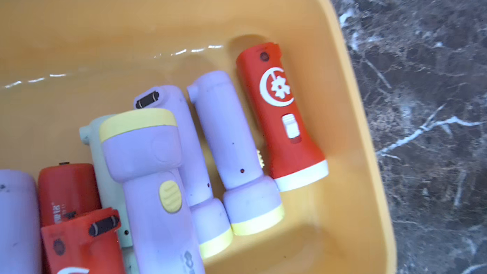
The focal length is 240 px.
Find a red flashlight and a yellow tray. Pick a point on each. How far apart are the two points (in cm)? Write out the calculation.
Red flashlight: pixel (299, 166), depth: about 18.1 cm
Yellow tray: pixel (27, 53), depth: about 16.5 cm
Difference in the image plane: about 20.8 cm
Depth difference = 18.1 - 16.5 = 1.6 cm
Straight-line distance = sqrt(difference in the image plane^2 + depth difference^2) = sqrt(20.8^2 + 1.6^2) = 20.9 cm
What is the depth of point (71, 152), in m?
0.186
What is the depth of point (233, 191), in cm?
17.6
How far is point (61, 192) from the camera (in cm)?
15.4
